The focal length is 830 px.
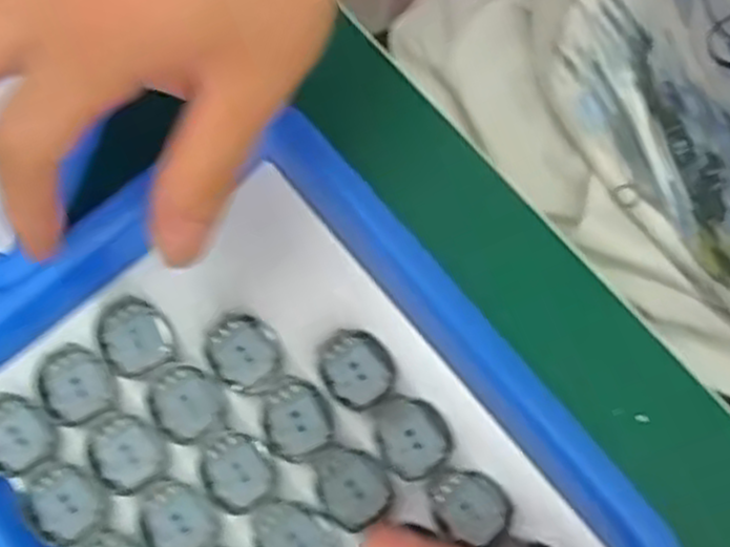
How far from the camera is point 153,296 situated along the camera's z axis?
298 millimetres

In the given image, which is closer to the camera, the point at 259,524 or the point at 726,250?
the point at 259,524

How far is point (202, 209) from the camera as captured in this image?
9.17 inches

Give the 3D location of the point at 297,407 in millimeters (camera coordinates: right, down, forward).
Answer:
(-23, 46, 284)

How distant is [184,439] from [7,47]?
137 mm

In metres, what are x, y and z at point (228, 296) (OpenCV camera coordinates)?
(-0.050, 0.008, 0.301)

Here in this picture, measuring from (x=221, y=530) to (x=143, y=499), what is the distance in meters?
0.028

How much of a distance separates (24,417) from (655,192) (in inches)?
10.87

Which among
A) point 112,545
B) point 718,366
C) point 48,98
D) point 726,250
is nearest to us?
point 48,98

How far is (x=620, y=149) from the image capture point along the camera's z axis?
381 millimetres

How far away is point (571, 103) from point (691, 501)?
17.9 centimetres

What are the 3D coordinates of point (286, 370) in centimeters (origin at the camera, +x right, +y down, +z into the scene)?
(-2.8, 3.4, 28.8)

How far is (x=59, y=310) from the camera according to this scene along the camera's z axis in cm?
29.2

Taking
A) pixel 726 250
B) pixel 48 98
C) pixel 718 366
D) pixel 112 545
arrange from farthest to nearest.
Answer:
1. pixel 718 366
2. pixel 726 250
3. pixel 112 545
4. pixel 48 98

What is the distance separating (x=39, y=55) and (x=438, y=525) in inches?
7.49

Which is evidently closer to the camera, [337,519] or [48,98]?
[48,98]

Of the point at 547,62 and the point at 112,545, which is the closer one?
the point at 112,545

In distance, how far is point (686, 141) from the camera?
1.184 ft

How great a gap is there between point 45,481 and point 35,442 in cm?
1.4

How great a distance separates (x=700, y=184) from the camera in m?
0.358

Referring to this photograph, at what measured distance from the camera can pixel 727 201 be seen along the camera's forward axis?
13.75 inches

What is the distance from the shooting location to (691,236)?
358mm

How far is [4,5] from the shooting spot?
0.214 m
